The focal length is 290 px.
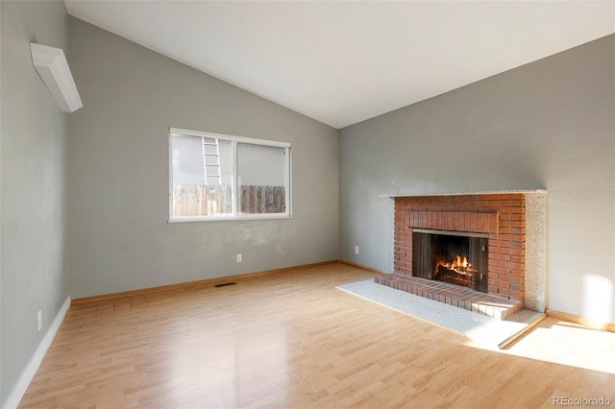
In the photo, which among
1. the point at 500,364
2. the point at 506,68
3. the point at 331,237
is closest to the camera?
the point at 500,364

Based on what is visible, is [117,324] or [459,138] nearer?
[117,324]

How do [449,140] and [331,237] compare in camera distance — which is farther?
[331,237]

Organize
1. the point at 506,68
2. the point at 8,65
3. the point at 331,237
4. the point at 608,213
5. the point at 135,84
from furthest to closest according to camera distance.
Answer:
the point at 331,237 → the point at 135,84 → the point at 506,68 → the point at 608,213 → the point at 8,65

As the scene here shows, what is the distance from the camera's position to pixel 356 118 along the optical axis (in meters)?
4.82

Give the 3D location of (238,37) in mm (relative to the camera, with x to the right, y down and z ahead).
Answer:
(-747, -1813, 3145)

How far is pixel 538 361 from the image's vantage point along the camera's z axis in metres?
2.03

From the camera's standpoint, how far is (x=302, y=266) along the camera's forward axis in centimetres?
498

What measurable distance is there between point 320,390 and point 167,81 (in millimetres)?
3948

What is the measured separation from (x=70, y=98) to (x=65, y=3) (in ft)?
4.06

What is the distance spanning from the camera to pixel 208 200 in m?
4.21

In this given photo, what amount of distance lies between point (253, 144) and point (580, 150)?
392 centimetres

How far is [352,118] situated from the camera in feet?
15.9

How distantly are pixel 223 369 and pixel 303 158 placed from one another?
144 inches

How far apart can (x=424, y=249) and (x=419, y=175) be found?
1.02 m

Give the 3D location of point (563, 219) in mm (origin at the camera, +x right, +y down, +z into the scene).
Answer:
(2429, 141, 2742)

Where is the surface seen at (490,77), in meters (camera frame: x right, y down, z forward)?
(2.04, -1.42, 3.22)

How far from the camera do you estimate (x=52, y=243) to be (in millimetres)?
2543

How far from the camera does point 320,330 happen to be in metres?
2.56

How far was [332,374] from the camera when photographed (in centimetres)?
188

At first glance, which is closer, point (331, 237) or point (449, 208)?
point (449, 208)

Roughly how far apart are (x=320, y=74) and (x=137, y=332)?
134 inches

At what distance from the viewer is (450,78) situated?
3330 millimetres
